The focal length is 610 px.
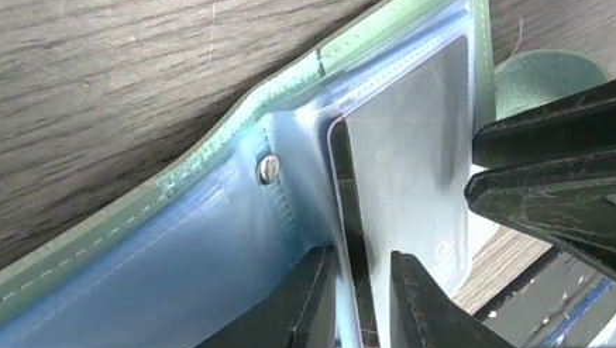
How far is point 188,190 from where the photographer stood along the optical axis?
12.0 centimetres

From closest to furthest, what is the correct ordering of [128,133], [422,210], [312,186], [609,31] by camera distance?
[128,133], [312,186], [422,210], [609,31]

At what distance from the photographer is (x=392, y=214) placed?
0.497 ft

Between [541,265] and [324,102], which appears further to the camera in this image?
[541,265]

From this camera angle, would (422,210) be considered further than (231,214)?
Yes

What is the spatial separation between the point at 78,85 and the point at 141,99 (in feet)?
0.037

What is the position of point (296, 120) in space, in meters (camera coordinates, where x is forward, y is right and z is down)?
(0.125, -0.002, -0.011)

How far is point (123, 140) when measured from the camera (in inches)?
4.31

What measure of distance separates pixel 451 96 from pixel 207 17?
7.2cm

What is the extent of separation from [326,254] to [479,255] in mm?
104

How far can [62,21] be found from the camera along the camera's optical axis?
9.6 centimetres

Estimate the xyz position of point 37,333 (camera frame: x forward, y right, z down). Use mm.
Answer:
(109, -46, 28)

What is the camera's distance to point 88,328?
0.377ft

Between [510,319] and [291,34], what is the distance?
0.195 meters

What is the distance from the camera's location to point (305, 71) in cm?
12.8

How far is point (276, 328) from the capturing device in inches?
3.65

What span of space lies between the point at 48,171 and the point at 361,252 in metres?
0.072

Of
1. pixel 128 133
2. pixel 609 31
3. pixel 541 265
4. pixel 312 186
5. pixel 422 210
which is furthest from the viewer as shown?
pixel 541 265

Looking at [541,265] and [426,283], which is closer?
[426,283]

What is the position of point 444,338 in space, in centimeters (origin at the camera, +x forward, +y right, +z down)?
(8.6, 2.0, 2.4)

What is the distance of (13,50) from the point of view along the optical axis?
9.3 centimetres

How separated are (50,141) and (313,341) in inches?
2.09

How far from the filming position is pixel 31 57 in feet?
0.312
